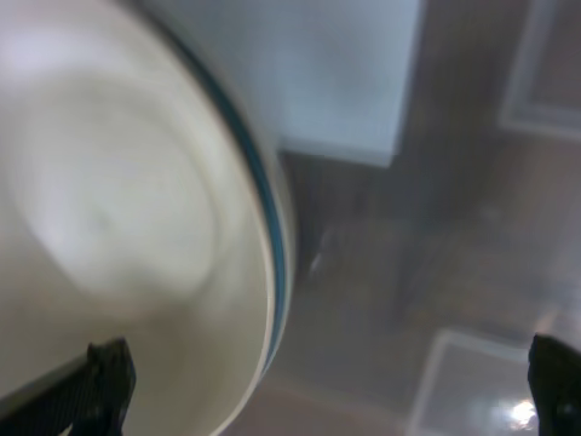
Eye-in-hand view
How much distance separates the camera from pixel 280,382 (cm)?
23.2cm
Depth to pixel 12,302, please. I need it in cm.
21.2cm
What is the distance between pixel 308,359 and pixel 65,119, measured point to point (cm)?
17.0cm
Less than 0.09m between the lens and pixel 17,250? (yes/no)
no
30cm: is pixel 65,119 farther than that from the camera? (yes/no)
no
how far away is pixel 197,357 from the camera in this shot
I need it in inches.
7.1in
